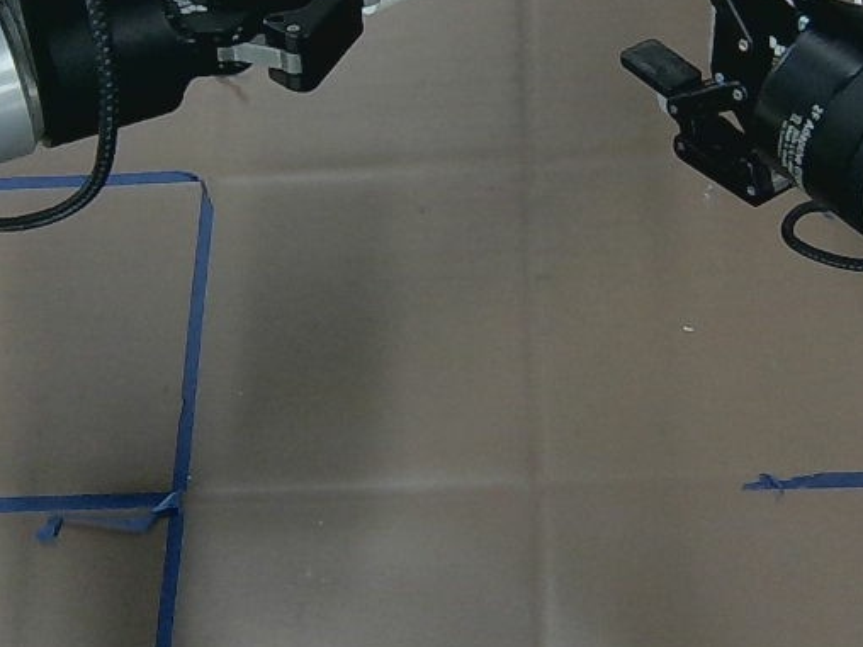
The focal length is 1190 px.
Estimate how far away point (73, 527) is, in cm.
79.4
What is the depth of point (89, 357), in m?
0.842
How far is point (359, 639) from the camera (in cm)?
75.2
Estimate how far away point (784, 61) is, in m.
0.452
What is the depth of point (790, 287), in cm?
83.3
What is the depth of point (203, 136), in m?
0.909
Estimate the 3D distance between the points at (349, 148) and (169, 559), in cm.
31.5
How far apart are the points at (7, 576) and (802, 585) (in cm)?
51.6
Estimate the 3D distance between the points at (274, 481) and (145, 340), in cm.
14.1
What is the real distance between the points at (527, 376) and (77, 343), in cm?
32.2
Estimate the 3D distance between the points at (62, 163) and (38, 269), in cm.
8.6
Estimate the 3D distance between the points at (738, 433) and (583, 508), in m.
0.115
